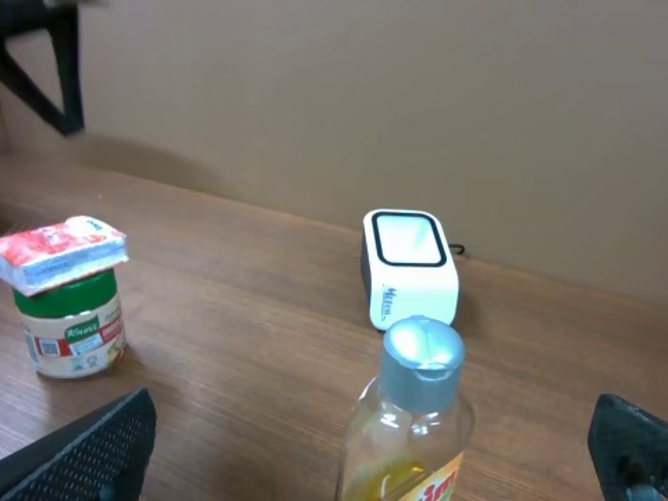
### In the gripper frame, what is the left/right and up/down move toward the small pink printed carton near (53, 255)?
left: 21.7cm, down: 5.8cm

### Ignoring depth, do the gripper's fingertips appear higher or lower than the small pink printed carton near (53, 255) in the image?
lower

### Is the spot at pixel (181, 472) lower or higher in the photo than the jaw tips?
lower

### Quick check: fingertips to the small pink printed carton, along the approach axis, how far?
19.9cm

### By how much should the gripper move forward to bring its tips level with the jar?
20.4cm

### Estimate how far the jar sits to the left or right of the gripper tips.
left: 22.2cm

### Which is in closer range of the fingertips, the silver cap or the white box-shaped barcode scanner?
the silver cap

